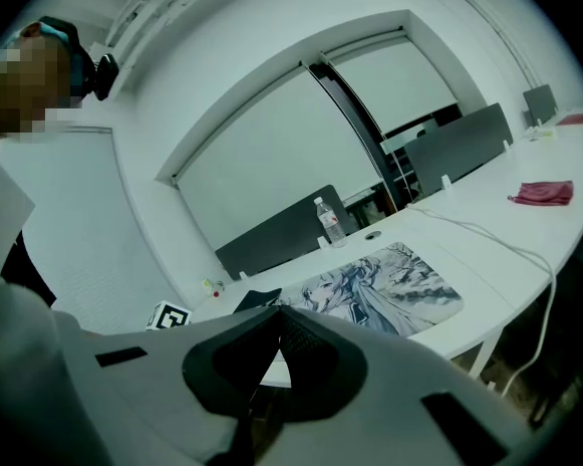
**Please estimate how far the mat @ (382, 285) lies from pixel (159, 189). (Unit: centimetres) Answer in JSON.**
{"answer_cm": 145.1}

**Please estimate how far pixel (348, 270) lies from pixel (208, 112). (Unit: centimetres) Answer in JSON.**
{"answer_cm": 111.7}

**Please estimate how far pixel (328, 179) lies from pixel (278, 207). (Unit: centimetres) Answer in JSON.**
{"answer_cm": 33.6}

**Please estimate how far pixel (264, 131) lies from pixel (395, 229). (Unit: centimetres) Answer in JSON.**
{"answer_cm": 86.4}

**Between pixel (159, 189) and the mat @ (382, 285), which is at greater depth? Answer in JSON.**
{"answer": "pixel (159, 189)"}

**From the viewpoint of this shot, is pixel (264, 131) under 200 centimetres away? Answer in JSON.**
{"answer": true}

